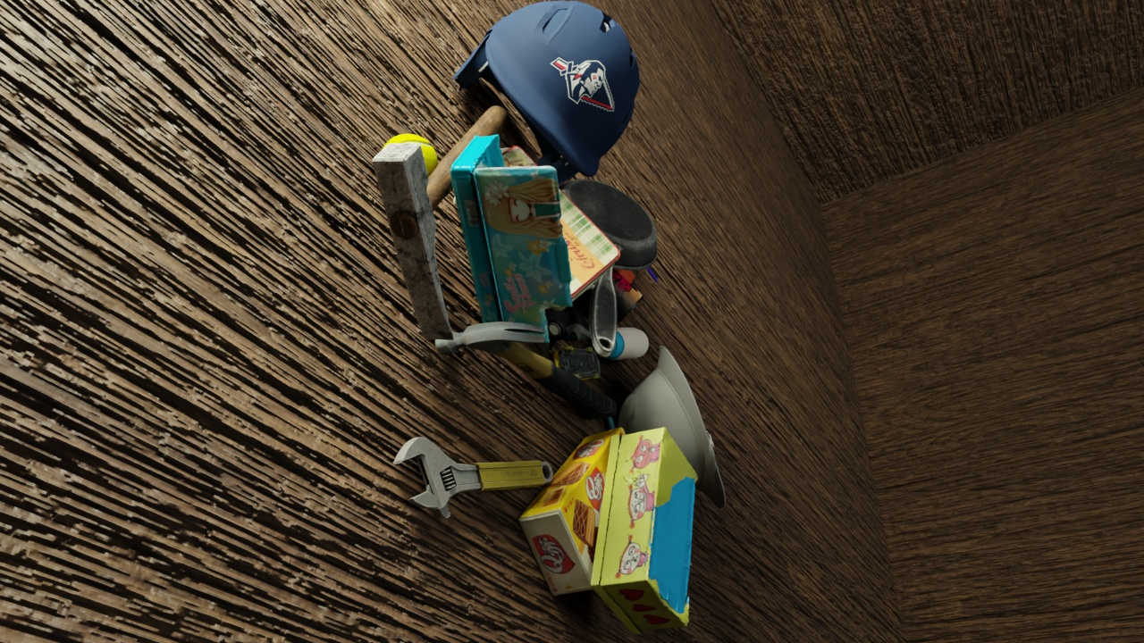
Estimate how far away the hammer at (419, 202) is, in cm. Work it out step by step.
Edge pixels: (491, 106), (433, 341)
Real span across the line of sight ~ 27.9 cm
Span in the image = sqrt((491 - 433)**2 + (341 - 106)**2) = 242 px
Focal length ~ 820 px
Distance = focal length * real span / span in the image = 820 * 27.9 / 242 = 94.5 cm
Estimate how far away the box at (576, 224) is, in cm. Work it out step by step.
Edge pixels: (515, 145), (589, 289)
Real span across the line of sight ~ 20.7 cm
Span in the image = sqrt((589 - 515)**2 + (289 - 145)**2) = 162 px
Distance = focal length * real span / span in the image = 820 * 20.7 / 162 = 104.8 cm
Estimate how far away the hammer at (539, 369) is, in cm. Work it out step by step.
Edge pixels: (436, 339), (617, 414)
Real span across the line of sight ~ 24.6 cm
Span in the image = sqrt((617 - 436)**2 + (414 - 339)**2) = 196 px
Distance = focal length * real span / span in the image = 820 * 24.6 / 196 = 102.9 cm
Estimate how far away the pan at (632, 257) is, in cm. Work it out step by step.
Edge pixels: (602, 182), (636, 358)
Real span across the line of sight ~ 25.0 cm
Span in the image = sqrt((636 - 602)**2 + (358 - 182)**2) = 179 px
Distance = focal length * real span / span in the image = 820 * 25.0 / 179 = 114.5 cm
